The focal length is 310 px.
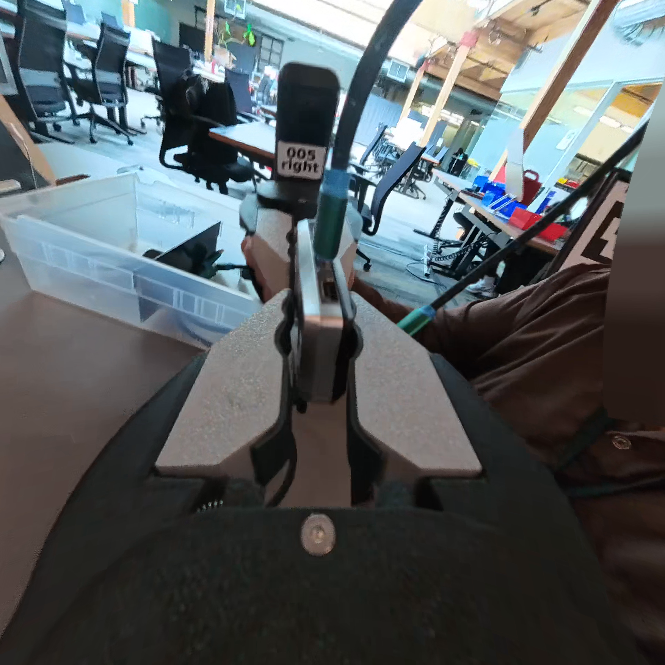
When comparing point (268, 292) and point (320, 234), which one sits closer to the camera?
point (320, 234)

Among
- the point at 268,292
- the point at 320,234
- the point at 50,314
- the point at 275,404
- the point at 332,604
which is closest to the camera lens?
the point at 332,604

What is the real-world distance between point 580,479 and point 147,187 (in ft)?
2.10

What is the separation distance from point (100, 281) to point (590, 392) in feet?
1.68

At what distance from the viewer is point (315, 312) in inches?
4.17

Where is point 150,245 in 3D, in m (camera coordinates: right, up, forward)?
(-0.304, 0.145, 0.488)

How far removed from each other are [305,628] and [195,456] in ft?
0.12

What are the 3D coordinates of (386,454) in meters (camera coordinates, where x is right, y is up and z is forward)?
(0.012, -0.026, 0.068)

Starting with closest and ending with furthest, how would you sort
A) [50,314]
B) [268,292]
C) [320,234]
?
[320,234] → [268,292] → [50,314]

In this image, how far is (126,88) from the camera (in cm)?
309.2

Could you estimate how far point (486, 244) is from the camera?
2.70 meters

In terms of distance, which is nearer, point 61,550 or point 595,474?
point 61,550

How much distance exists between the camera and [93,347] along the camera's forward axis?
31.1 cm

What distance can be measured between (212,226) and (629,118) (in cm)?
617.6

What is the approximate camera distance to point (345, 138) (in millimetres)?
103

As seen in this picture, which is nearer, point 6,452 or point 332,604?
point 332,604

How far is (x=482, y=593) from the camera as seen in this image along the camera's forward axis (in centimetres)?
4.6

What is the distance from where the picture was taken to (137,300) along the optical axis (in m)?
0.32

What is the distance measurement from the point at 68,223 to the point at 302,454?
394 mm

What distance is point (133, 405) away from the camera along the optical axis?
0.28 metres

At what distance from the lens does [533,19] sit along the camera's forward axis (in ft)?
15.57

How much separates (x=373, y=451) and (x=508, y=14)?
7.59m

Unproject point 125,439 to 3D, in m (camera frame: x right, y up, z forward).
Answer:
(-0.047, -0.024, 0.068)
